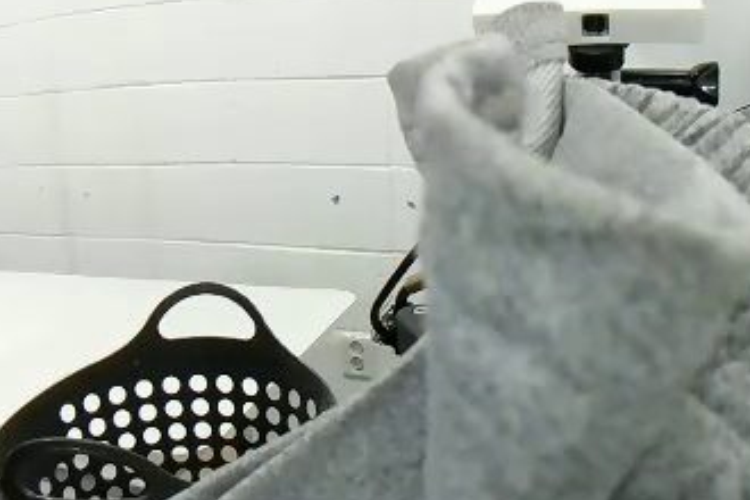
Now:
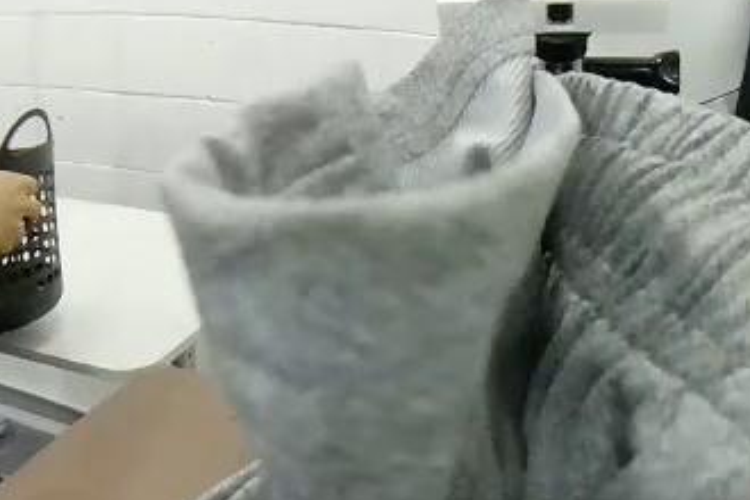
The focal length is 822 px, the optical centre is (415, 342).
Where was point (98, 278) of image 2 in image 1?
hidden
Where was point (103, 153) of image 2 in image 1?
[133, 226]
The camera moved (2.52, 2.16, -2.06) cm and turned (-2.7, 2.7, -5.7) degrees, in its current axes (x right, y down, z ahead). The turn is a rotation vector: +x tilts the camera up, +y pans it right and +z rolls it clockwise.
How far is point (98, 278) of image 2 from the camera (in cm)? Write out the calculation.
In image 1: hidden, so can't triangulate
Depth ≈ 113.8 cm
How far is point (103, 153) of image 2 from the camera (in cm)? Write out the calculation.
In image 1: (133, 226)
Lens distortion: too large to triangulate
Depth ≈ 192.4 cm
